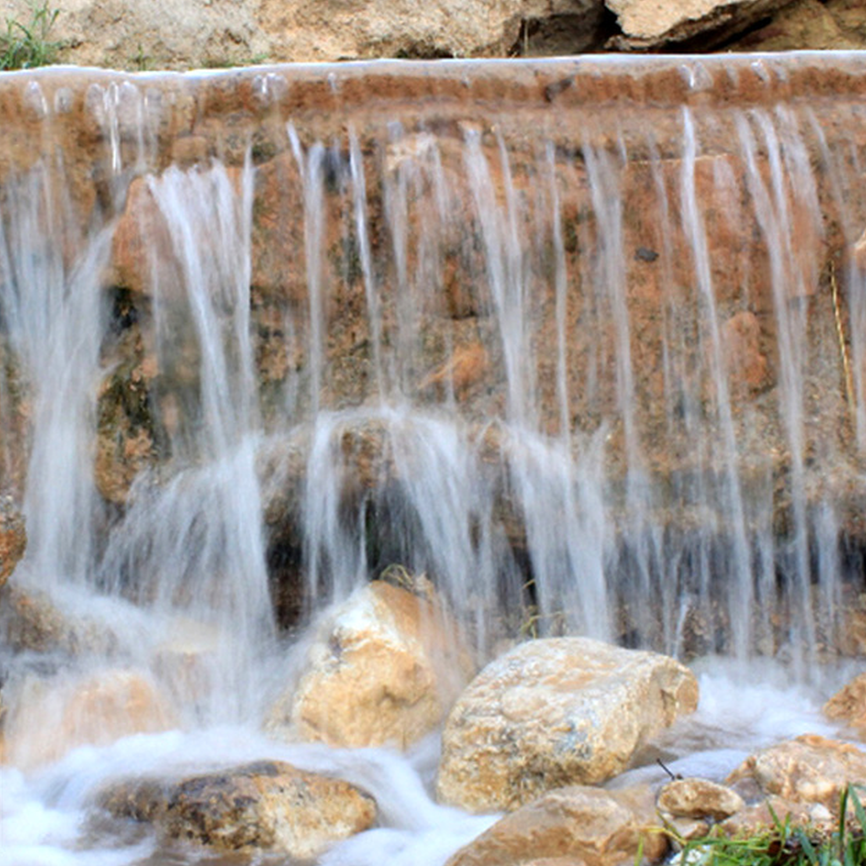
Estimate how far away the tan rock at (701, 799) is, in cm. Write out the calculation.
Edge pixels: (657, 796), (744, 802)
Real span ≈ 21.0 cm
Span in pixels = sqrt((744 - 657)^2 + (802 - 796)^2) = 87 px
Focal length ≈ 1420 px
Distance = focal length * real span / span in pixels = 1420 * 21.0 / 87 = 342.8 cm
